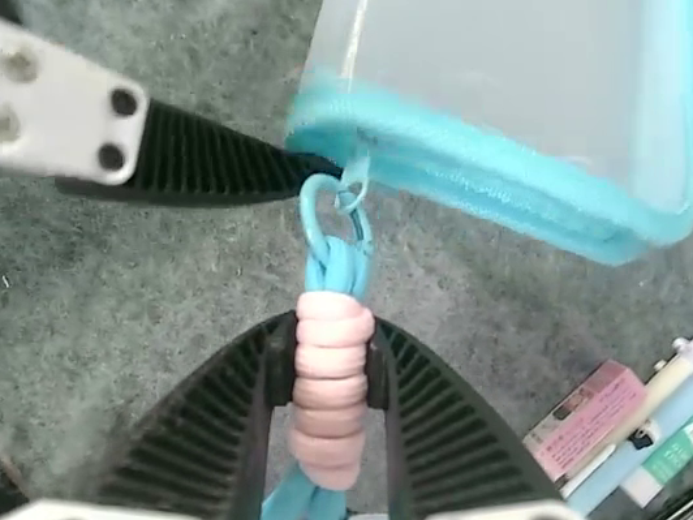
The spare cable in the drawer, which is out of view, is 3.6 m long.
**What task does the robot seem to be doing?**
It seems to be pulling the zipper of a clear pouch using the pull cord.

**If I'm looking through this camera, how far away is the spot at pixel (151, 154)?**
5.0 inches

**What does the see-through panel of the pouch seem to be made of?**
It seems to be made of clear plastic.

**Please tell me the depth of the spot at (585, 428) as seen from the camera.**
9.7 inches

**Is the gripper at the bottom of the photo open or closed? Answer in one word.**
Closed

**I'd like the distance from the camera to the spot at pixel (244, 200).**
6.0 inches

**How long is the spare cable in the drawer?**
3.6 m

